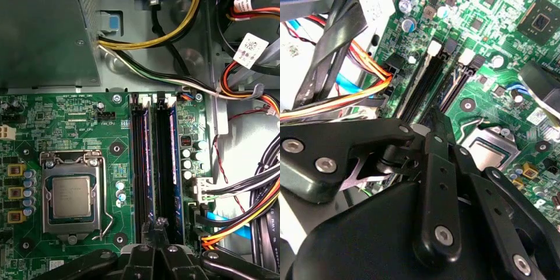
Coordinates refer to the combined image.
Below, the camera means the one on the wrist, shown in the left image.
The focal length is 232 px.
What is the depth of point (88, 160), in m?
0.19
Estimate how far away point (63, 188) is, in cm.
18.5
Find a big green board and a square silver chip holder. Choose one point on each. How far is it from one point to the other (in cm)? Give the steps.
Big green board: pixel (69, 116), depth: about 19.8 cm
Square silver chip holder: pixel (70, 198), depth: about 18.5 cm
Difference in the image plane: about 6.7 cm
Depth difference = 19.8 - 18.5 = 1.3 cm
Distance = sqrt(difference in the image plane^2 + depth difference^2) = sqrt(6.7^2 + 1.3^2) = 6.8 cm
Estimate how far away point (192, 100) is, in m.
0.21
